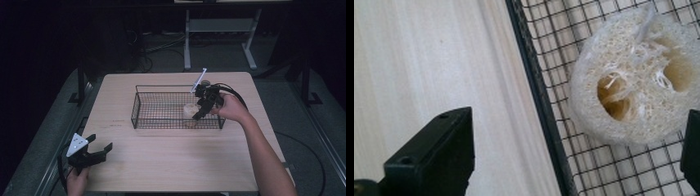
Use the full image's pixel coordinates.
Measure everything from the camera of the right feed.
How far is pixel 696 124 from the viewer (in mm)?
83

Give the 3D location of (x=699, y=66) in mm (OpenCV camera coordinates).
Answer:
(78, -14, 123)

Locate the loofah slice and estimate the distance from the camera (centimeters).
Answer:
(638, 86), 12.8 centimeters

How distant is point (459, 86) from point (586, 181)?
12.0 cm

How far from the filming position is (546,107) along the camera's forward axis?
14.0cm

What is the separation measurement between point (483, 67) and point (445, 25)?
0.048 metres

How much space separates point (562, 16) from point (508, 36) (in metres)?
0.045

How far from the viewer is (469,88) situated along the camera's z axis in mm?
226

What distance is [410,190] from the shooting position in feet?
0.213

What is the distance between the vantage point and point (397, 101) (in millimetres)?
234

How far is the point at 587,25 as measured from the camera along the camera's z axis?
0.702ft

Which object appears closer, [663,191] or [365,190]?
[365,190]

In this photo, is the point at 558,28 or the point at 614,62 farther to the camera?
the point at 558,28

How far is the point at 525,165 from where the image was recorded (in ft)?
0.696

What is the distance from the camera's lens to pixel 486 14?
231 millimetres

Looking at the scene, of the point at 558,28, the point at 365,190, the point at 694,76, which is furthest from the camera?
the point at 558,28

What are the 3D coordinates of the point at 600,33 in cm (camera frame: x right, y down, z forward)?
(3.3, -2.9, 12.6)

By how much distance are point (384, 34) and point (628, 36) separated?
200 mm
